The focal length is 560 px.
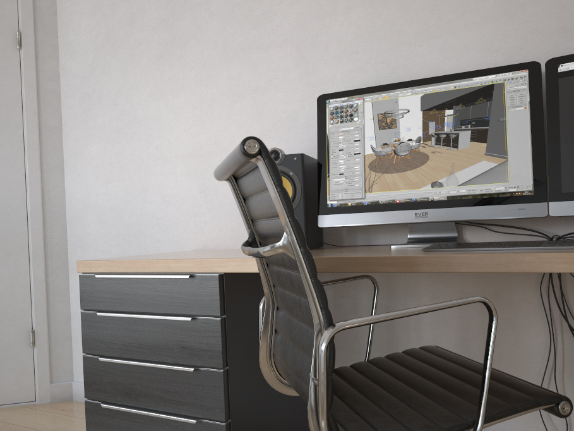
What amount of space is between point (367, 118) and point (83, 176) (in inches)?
63.9

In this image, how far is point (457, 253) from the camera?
4.35ft

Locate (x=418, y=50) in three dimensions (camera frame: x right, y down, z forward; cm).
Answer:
(45, -57, 193)

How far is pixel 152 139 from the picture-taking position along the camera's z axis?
258cm

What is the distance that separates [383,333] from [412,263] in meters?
0.74

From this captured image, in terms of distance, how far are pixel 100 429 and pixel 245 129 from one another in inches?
48.9

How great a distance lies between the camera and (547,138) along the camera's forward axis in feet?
5.26

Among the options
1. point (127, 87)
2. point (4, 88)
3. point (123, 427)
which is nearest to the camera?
point (123, 427)

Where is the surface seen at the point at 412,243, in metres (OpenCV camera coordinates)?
(0.41, 0.09, 1.82)

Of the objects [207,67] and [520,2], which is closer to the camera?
[520,2]

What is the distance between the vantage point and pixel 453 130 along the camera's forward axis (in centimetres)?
173

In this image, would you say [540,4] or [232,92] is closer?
[540,4]

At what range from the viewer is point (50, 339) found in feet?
9.40

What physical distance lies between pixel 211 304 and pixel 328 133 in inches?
27.8

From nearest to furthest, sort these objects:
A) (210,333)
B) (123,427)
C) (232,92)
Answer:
(210,333) < (123,427) < (232,92)

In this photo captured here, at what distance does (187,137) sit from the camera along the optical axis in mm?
2473

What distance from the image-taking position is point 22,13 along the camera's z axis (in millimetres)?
2880

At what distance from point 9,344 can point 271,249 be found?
7.57 ft

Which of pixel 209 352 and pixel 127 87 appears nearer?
pixel 209 352

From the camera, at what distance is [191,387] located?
1689 mm

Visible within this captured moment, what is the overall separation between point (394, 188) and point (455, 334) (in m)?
0.54

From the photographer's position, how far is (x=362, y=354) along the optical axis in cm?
204

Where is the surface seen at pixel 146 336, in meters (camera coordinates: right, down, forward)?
(-0.45, 0.39, 1.79)
